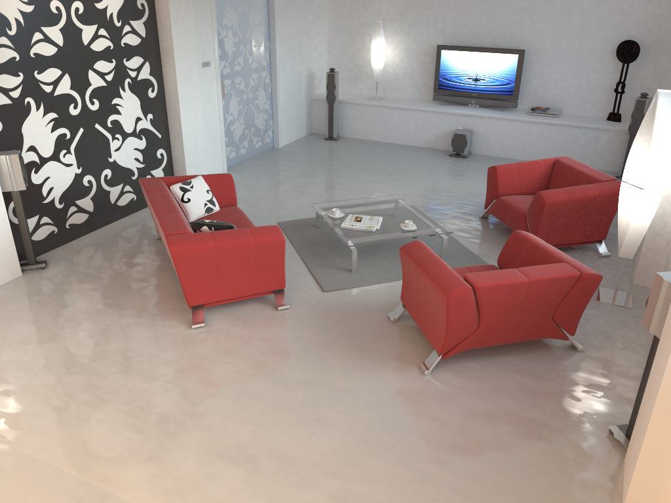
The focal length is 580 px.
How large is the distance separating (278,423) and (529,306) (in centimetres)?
185

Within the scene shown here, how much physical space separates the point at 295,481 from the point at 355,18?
28.0 ft

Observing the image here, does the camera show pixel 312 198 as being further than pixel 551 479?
Yes

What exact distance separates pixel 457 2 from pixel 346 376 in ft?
23.6

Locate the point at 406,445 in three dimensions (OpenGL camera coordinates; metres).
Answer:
(0.42, -1.16, -3.47)

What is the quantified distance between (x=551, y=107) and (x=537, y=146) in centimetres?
77

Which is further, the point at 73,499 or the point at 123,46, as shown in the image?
the point at 123,46

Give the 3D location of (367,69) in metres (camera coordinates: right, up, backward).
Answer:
(0.56, 3.19, -10.16)

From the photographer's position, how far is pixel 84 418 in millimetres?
3644

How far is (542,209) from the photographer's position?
18.1 feet

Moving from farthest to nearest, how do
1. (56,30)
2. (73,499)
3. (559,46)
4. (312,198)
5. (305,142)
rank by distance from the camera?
(305,142)
(559,46)
(312,198)
(56,30)
(73,499)

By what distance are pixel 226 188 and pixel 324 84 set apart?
5193 mm

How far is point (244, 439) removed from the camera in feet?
11.5

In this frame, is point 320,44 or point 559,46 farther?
point 320,44

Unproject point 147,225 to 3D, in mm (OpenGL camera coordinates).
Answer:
(-2091, 288, -6473)

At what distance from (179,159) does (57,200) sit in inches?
67.8

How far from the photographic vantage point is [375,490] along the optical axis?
124 inches

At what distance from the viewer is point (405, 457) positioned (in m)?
3.38

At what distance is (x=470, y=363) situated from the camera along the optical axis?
4.21 meters

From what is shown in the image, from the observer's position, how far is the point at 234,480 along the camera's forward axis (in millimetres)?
3211

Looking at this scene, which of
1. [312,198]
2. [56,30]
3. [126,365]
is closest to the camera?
[126,365]

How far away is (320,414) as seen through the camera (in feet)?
12.1

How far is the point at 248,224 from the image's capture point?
5.51 metres
